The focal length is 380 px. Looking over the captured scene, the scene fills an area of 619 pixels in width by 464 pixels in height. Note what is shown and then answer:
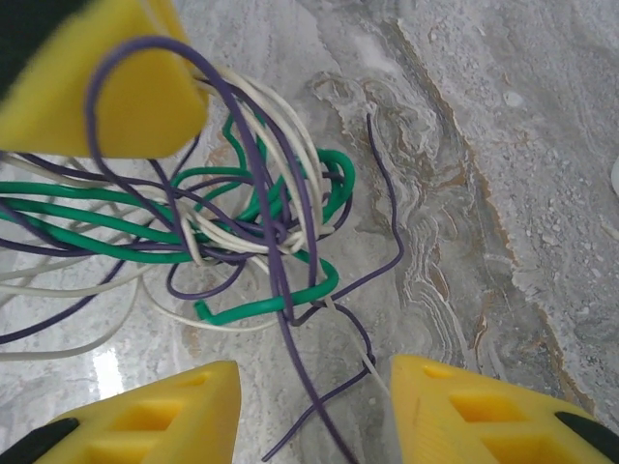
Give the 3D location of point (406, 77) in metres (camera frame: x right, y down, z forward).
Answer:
(0.054, -0.087, 0.211)

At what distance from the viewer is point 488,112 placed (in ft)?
0.65

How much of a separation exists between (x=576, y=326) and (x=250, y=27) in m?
0.23

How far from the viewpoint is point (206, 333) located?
0.16 meters

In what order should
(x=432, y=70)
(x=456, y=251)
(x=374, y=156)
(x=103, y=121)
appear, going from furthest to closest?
1. (x=432, y=70)
2. (x=374, y=156)
3. (x=456, y=251)
4. (x=103, y=121)

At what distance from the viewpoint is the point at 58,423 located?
0.06 meters

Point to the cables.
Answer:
(276, 232)

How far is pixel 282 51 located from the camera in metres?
0.22

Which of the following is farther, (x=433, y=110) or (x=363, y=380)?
(x=433, y=110)

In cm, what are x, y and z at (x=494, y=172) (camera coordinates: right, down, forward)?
(9.0, -2.9, 18.4)

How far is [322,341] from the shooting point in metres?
0.15

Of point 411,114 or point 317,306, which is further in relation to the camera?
point 411,114

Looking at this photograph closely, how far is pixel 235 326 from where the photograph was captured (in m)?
0.16

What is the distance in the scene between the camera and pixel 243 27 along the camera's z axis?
0.761 ft

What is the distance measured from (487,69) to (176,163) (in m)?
0.18

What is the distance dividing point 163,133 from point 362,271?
10.8 cm

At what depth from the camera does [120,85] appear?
6.2 cm

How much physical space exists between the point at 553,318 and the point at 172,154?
0.16 meters
